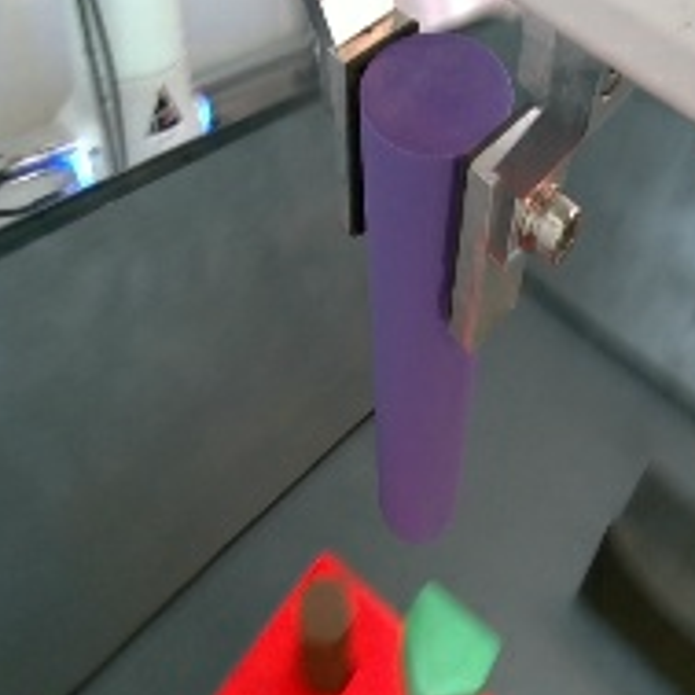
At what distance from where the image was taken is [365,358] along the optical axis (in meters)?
0.525

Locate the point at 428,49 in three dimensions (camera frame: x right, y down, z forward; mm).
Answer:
(18, -50, 130)

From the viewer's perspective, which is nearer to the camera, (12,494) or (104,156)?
(12,494)

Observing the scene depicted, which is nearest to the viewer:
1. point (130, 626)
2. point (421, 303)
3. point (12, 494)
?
point (421, 303)

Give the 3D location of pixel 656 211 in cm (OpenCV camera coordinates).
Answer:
(32.4, -10.7, 58.4)

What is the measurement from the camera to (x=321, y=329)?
0.503m

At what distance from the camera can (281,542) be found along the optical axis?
455 mm

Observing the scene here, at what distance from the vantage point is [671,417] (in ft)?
1.781

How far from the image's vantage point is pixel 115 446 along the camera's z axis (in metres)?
0.408

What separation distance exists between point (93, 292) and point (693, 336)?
539mm

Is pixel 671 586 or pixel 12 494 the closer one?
pixel 12 494

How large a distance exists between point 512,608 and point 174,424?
27.4 centimetres

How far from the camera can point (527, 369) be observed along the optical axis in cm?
57.4

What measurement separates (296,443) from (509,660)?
0.209 m

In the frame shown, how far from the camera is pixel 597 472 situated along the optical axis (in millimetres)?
502

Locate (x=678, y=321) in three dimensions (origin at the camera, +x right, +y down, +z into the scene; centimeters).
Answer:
(33.5, -2.0, 56.0)

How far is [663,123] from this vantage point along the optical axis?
1.946ft

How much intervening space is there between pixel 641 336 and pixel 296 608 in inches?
16.43

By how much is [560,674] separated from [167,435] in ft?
1.026

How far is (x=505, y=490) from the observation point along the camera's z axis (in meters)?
0.488

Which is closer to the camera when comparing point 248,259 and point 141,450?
point 141,450

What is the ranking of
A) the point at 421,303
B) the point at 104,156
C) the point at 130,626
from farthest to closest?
1. the point at 104,156
2. the point at 130,626
3. the point at 421,303

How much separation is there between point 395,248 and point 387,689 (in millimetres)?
272
